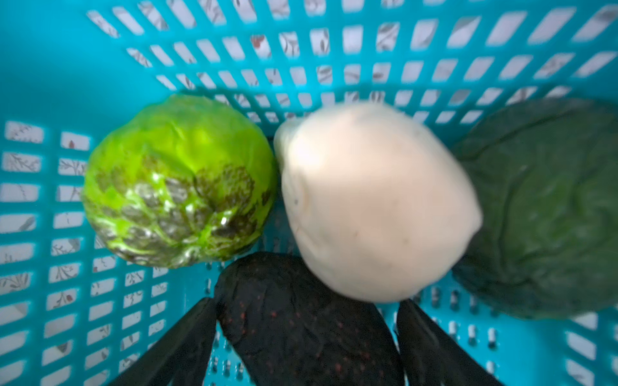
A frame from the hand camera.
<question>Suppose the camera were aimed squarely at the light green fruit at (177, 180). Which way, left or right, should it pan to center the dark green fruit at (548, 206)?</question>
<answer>Right</answer>
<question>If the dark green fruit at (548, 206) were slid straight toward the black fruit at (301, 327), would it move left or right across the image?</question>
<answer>Left</answer>
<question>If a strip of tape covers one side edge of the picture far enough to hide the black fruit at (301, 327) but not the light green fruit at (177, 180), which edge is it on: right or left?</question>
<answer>Right</answer>
